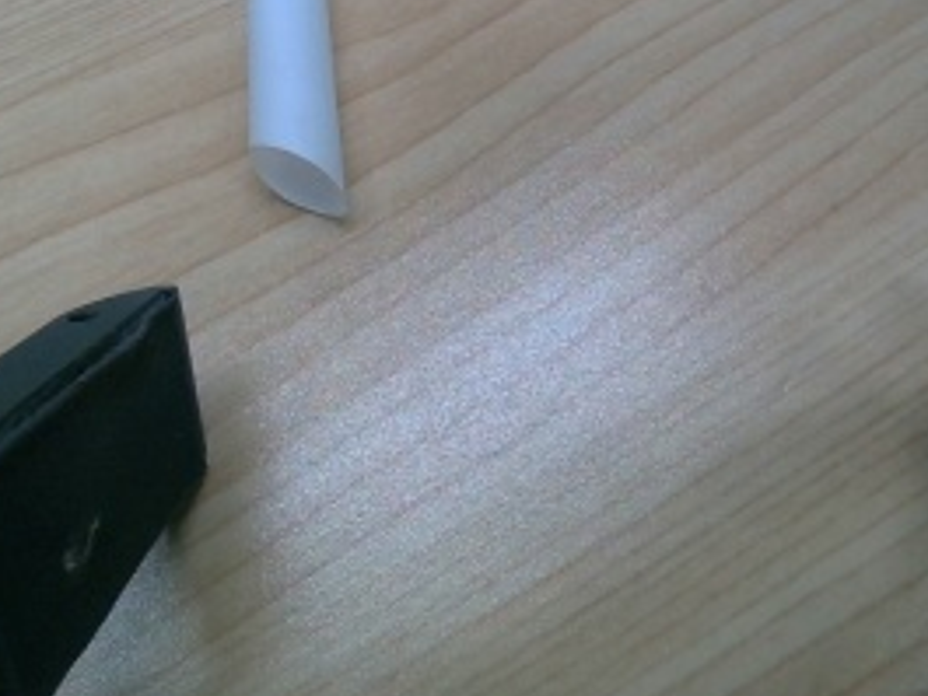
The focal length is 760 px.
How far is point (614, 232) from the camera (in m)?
0.109
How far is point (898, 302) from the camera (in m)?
0.105
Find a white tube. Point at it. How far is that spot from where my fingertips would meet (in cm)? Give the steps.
Where the fingertips would meet: at (589, 342), depth ≈ 11.2 cm
White tube: at (292, 64), depth ≈ 10.8 cm
Forward = object depth − fingertip depth = 10.8 − 11.2 = -0.4 cm
Right of the fingertips ≈ -4.3 cm
Down from the fingertips ≈ -4.0 cm
Straight-line distance = √(forward² + right² + down²) = √((-0.4)² + (-4.3)² + (-4.0)²) = 5.9 cm
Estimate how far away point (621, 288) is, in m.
0.105
